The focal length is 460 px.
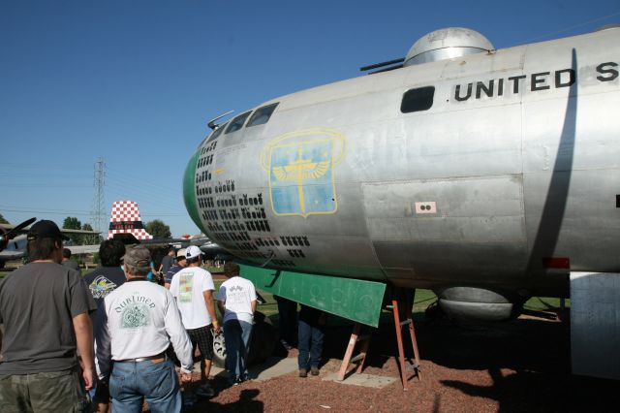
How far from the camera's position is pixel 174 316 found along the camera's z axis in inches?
147

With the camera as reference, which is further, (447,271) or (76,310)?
(447,271)

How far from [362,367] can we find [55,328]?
17.5 feet

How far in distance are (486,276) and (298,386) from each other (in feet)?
10.2

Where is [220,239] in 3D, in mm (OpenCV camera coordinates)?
(-1556, 580, 8008)

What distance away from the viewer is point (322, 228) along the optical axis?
6.27 meters

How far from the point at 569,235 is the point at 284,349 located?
5.56 metres

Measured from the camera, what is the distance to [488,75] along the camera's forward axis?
5.35m

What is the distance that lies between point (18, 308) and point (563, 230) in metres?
5.00

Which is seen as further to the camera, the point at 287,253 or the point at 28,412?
the point at 287,253

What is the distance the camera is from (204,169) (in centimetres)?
784

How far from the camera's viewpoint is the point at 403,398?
6098 mm

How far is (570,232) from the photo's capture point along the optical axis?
4.80 metres

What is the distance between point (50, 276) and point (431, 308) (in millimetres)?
9091

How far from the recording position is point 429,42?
22.3 ft

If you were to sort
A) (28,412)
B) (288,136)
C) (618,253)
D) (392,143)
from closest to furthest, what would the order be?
(28,412) < (618,253) < (392,143) < (288,136)

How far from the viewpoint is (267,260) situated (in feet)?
24.5

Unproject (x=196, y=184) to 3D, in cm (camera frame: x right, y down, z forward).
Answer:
(-200, -38, 809)

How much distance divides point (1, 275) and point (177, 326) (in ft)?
102

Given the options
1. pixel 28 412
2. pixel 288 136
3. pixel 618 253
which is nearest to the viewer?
pixel 28 412

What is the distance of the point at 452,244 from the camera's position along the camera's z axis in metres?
5.40

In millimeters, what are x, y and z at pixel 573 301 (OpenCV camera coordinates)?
(2765, 1000, 4832)

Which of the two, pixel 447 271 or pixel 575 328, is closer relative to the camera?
pixel 575 328
